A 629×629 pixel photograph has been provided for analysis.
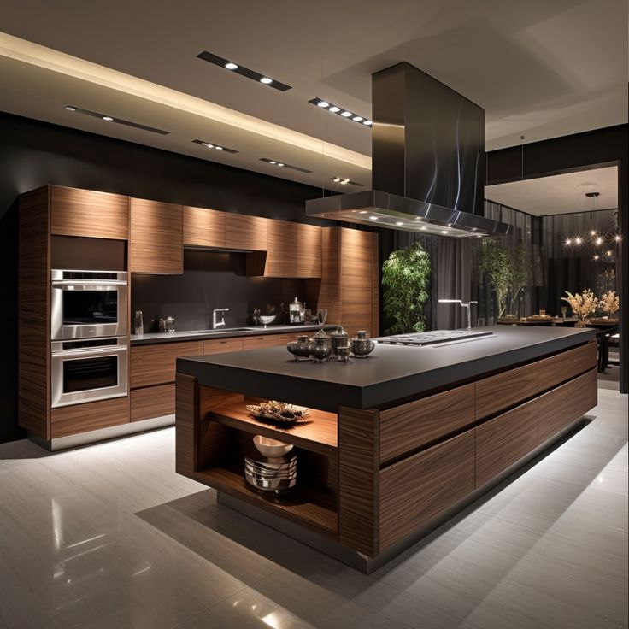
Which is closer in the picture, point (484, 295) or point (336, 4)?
point (336, 4)

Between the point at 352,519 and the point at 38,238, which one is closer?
the point at 352,519

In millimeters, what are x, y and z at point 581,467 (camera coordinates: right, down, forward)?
(1900, 1085, 3590)

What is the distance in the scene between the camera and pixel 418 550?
245 centimetres

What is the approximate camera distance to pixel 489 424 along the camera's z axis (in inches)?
116

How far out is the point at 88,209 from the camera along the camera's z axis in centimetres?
418

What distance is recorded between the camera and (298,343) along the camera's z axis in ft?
9.20

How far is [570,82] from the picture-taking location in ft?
12.7

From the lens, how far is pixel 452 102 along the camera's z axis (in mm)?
4023

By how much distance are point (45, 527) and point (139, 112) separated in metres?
3.26

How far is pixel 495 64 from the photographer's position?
355cm

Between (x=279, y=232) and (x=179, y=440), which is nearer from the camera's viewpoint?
(x=179, y=440)

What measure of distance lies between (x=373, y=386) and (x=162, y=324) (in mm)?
3631

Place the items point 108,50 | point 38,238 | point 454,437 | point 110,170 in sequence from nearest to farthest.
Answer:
point 454,437
point 108,50
point 38,238
point 110,170

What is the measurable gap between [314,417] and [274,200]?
437cm

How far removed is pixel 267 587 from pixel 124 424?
2.72m

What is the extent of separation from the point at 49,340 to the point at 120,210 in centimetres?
126

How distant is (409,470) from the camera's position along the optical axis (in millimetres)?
2293

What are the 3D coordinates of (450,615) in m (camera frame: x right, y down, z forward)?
(0.53, 1.16, 1.95)

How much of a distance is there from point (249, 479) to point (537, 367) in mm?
2210

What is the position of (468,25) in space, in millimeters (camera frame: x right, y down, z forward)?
(929, -1741, 3037)

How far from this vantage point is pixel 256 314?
629 centimetres

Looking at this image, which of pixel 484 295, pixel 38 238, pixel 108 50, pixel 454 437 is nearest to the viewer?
pixel 454 437
